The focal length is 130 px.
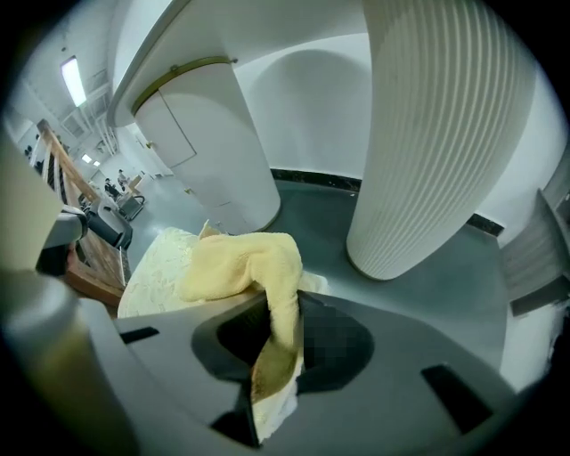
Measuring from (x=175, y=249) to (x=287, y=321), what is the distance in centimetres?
20.5

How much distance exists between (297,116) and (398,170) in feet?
1.945

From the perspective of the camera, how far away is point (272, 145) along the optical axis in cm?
75.9

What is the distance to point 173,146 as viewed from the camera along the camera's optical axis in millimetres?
300

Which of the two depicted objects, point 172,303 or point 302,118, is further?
point 302,118

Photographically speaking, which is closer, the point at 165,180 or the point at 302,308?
the point at 302,308

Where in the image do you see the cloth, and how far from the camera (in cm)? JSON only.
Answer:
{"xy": [238, 263], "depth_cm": 10.7}

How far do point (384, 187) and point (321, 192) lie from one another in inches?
22.64

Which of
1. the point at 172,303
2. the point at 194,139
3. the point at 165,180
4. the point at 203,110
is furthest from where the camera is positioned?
the point at 165,180

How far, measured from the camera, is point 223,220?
597 millimetres

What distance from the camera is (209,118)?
292 millimetres

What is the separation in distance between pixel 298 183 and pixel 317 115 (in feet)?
1.456

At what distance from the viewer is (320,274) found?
533mm

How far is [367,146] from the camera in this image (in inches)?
20.03

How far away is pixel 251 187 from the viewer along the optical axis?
53.1cm

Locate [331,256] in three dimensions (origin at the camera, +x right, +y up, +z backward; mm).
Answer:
(206, -135, -562)

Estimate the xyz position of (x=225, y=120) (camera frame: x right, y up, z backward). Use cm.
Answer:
(-18.0, 32.3, -32.9)

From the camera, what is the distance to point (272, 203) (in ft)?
2.245
